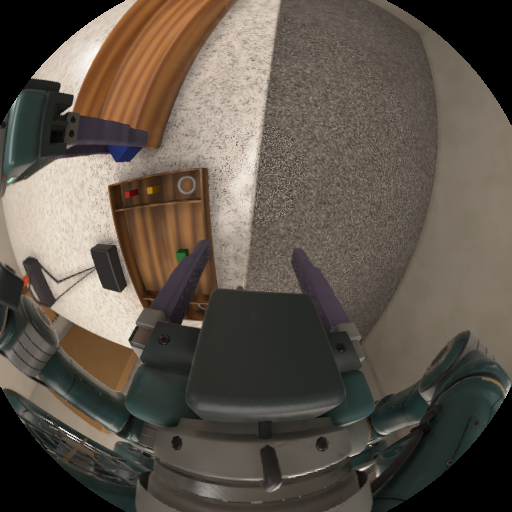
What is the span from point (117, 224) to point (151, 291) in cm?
24.4

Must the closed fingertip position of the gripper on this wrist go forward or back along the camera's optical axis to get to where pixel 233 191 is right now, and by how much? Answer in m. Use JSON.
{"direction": "forward", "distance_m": 0.202}

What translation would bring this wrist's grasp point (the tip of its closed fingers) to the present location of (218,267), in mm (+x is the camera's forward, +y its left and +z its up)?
(292, 97, -36)

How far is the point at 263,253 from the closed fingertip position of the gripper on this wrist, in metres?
1.227

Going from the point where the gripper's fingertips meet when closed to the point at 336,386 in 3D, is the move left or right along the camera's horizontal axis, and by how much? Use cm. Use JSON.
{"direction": "right", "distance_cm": 2.0}

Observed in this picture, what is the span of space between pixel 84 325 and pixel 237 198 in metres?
1.241

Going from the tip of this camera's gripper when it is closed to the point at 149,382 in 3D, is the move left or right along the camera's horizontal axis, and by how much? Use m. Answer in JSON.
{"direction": "left", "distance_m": 0.028}

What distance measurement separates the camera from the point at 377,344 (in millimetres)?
1787

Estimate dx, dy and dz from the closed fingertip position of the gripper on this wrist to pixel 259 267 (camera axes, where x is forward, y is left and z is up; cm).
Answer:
(128.5, -3.4, -10.1)

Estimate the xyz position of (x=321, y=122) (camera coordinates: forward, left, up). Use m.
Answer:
(0.920, -0.470, 0.959)

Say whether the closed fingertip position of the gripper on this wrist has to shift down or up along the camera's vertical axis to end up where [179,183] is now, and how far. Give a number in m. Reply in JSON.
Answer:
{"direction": "up", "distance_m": 0.160}

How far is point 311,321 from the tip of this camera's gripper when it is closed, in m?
0.131

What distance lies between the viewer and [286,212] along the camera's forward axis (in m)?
1.242

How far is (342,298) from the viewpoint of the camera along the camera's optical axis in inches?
65.24

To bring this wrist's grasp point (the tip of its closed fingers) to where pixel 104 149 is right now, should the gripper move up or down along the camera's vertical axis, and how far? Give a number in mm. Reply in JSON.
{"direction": "up", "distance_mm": 111}

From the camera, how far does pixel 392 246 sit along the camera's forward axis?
1383 mm

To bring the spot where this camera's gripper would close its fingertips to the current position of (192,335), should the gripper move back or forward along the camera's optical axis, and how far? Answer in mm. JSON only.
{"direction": "back", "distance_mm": 113}

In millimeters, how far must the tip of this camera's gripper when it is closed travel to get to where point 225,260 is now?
293

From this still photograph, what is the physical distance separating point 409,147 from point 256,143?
171.9 centimetres

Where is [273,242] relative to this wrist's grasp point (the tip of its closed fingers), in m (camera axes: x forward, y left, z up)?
(1.183, -0.142, 0.102)
